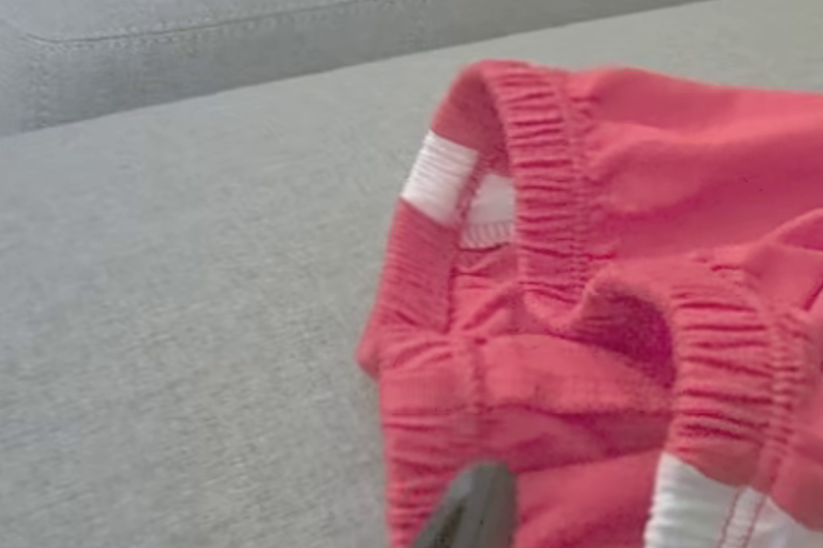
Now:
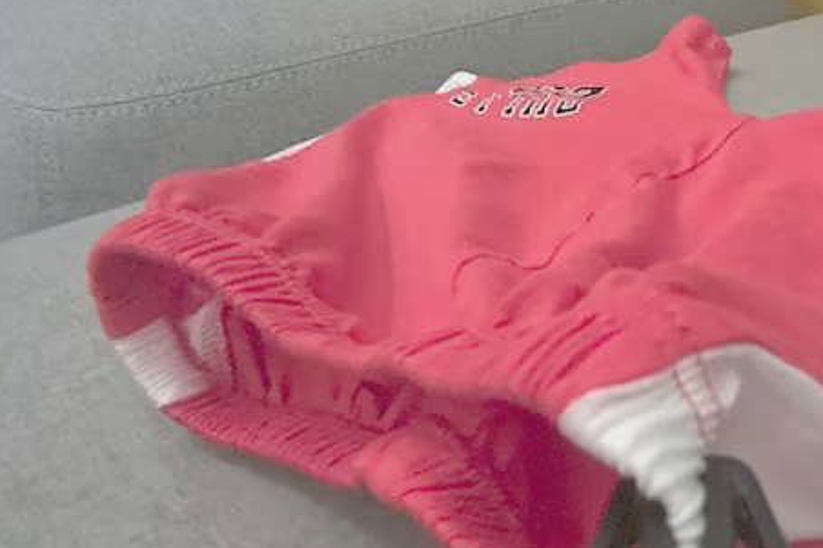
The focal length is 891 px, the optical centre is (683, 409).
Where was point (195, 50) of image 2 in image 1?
out of view
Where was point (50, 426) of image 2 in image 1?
out of view
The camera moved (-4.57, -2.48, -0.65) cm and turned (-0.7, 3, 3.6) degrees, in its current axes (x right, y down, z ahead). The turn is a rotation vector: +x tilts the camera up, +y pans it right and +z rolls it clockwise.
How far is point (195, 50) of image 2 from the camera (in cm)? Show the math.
Same point in image 1: out of view, so can't triangulate
Depth ≈ 47.0 cm
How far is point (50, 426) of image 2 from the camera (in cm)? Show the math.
Same point in image 1: out of view, so can't triangulate
Depth ≈ 21.2 cm
